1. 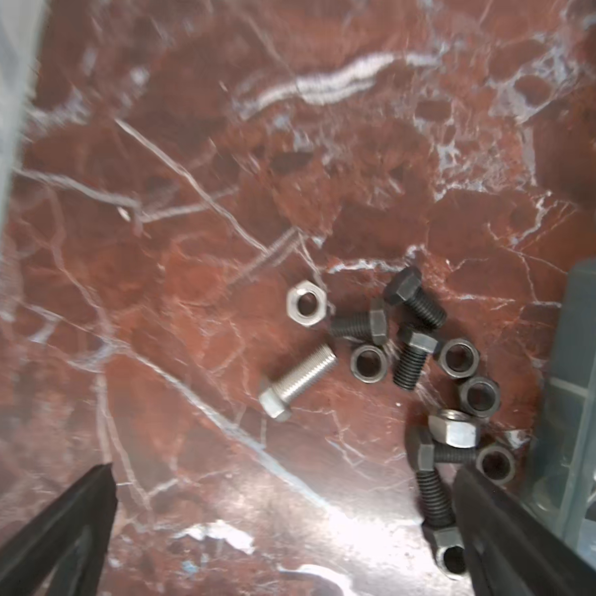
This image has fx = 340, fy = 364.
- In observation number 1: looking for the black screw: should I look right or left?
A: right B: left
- A
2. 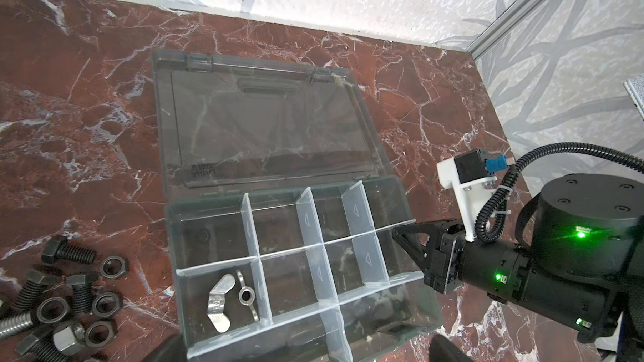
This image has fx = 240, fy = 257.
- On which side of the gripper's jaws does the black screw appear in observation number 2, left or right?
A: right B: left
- B
